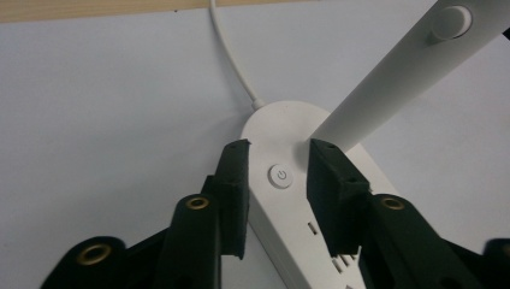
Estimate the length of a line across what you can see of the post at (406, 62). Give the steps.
Physical size ~ 2.1 cm
Opposite edges: (394, 47), (426, 89)
Apparent size = sqrt((426 - 394)**2 + (89 - 47)**2) = 53 px
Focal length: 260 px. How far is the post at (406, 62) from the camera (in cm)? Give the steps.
Distance from the camera = focal length * physical size / apparent size = 260 * 2.1 / 53 = 10.3 cm
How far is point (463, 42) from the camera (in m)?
0.084
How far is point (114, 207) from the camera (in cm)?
15.5
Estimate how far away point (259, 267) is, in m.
0.162
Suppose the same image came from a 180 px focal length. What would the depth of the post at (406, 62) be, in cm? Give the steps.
Distance from the camera = focal length * physical size / apparent size = 180 * 2.1 / 53 = 7.1 cm
